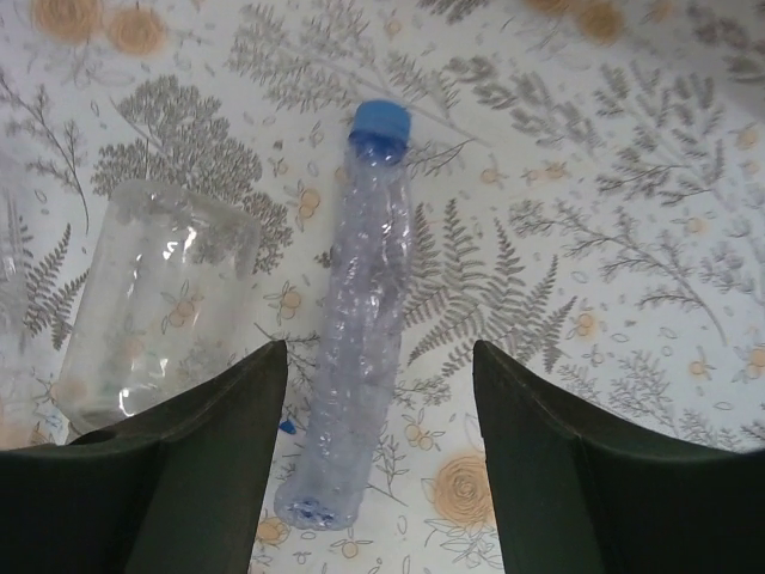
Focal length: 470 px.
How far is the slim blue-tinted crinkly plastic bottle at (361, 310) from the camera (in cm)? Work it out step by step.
Real size ≈ 23.0 cm
Edges: (317, 529), (402, 107)
Size in pixels = √((402 - 317)² + (529 - 107)²) = 430 px
Depth = focal length · real size / size in pixels = 470 · 23.0 / 430 = 25.1 cm
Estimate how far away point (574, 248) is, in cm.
28.7
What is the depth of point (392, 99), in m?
0.282
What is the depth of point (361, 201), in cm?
27.9
